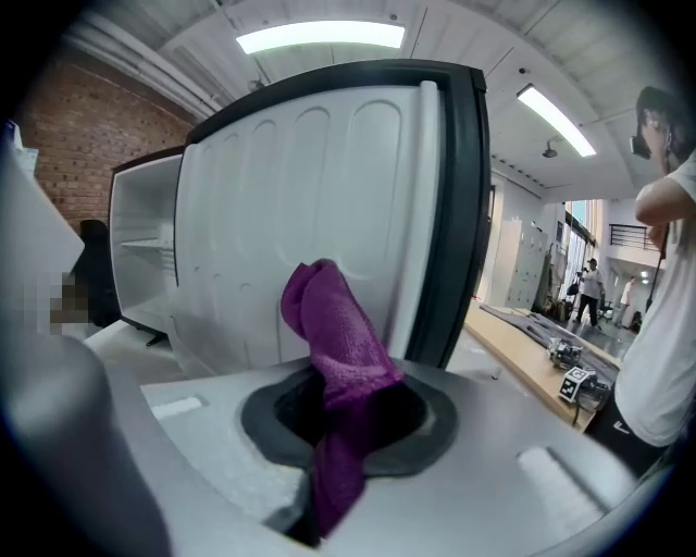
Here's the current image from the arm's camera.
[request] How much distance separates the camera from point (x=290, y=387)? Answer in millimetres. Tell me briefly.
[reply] Point (x=290, y=387) lies at roughly 64 mm from the camera.
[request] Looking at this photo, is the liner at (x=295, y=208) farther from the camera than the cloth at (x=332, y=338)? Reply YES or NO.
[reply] YES
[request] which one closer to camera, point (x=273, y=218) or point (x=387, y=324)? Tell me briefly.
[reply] Of point (x=273, y=218) and point (x=387, y=324), nearest the camera position is point (x=387, y=324).
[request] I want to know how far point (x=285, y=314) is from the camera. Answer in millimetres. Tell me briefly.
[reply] Point (x=285, y=314) lies at roughly 111 mm from the camera.
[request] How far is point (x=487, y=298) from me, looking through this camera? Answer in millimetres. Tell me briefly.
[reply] Point (x=487, y=298) sits 2608 mm from the camera.
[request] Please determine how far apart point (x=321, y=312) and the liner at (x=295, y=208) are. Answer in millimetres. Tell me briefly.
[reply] Measured point to point, point (x=321, y=312) and the liner at (x=295, y=208) are 88 mm apart.
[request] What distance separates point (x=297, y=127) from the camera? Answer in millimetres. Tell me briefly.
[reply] The estimated depth of point (x=297, y=127) from the camera is 113 mm.
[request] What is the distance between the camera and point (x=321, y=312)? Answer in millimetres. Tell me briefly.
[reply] The z-distance from the camera to point (x=321, y=312) is 95 mm.
